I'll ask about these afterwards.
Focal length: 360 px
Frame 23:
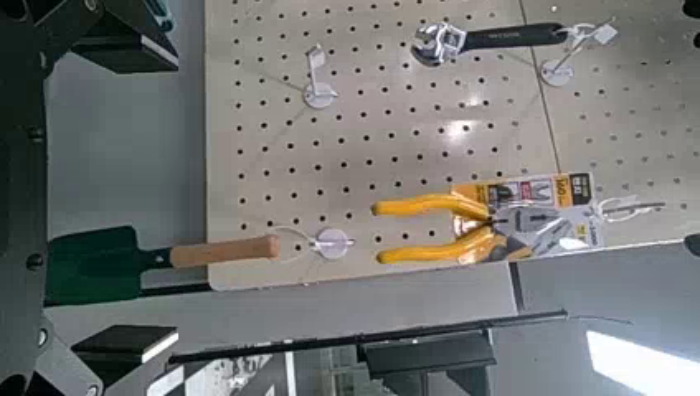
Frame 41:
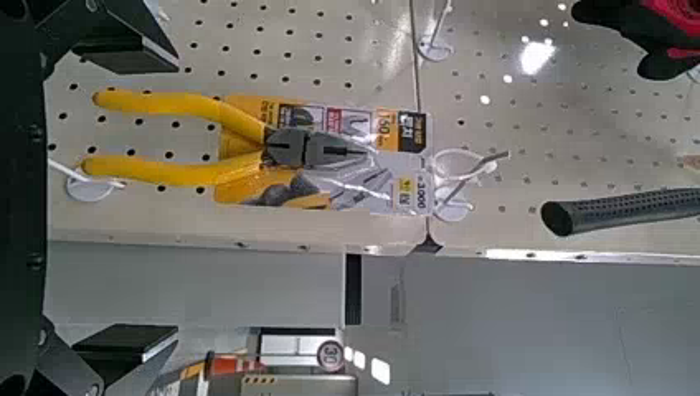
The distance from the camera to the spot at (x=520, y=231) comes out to 31 cm.
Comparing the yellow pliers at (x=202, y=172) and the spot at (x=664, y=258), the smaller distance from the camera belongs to the yellow pliers at (x=202, y=172).
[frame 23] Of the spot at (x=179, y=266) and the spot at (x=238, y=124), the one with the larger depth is the spot at (x=238, y=124).
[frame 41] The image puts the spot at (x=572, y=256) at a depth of 32 cm.
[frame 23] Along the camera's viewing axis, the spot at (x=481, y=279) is 41 cm out.
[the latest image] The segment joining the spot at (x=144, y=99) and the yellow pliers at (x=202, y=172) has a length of 5 cm.
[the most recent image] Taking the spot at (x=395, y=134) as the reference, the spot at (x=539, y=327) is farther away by 71 cm.
